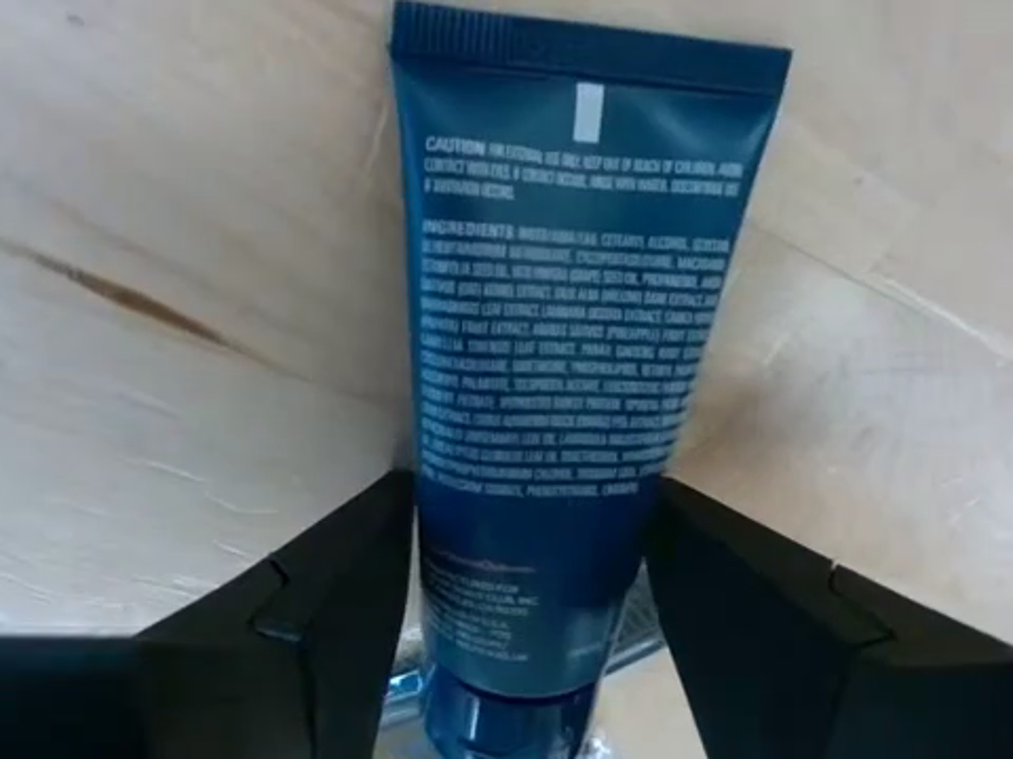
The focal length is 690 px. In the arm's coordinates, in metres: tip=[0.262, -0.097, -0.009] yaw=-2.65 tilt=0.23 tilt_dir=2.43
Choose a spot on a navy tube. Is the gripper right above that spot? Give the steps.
Navy tube: at (585, 129)
Going straight down, the gripper lands at: (525, 505)
Error right in the picture ≈ 0.003 m
Error up in the picture ≈ 0.059 m
Picture right, in the arm's axes = (cos(yaw), sin(yaw)) = (cos(-2.65), sin(-2.65)) = (-0.882, -0.472)
Picture up, in the arm's axes = (-sin(yaw), cos(yaw)) = (0.472, -0.882)
Move = error right · picture right + error up · picture up = 0.003 · (-0.882, -0.472) + 0.059 · (0.472, -0.882) = (0.025, -0.053) m
Goal = tip + move = (0.262, -0.097) + (0.025, -0.053) = (0.287, -0.150) m
Distance to move = √(0.025² + (-0.053)²) = 0.059 m
Lined up (within 0.02 m)? 0.059 ≥ 0.02, so no
